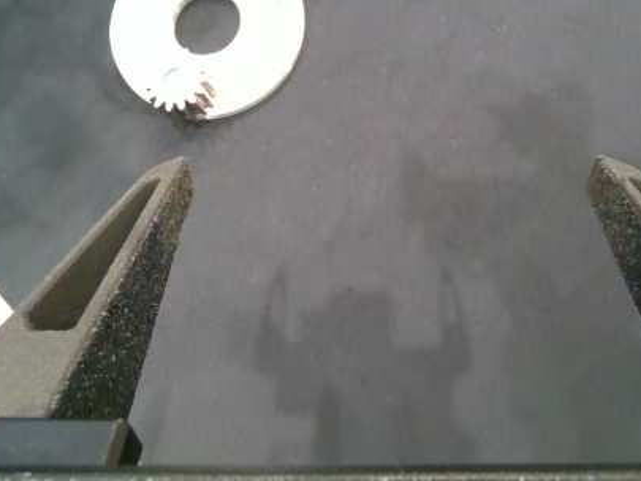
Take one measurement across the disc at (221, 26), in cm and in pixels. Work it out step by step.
Real size ≈ 13.8 cm
Opposite edges: (109, 26), (304, 26)
Size in pixels = 304 − 109 = 195 px
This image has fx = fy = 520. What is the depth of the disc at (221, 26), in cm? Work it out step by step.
Distance from the camera = focal length × real size / size in pixels = 520 × 13.8 / 195 = 36.8 cm
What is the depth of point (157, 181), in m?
0.112
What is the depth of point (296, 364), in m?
0.325
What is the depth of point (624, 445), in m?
0.307
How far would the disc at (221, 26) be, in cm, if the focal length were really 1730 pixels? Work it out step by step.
Distance from the camera = focal length × real size / size in pixels = 1730 × 13.8 / 195 = 122.4 cm
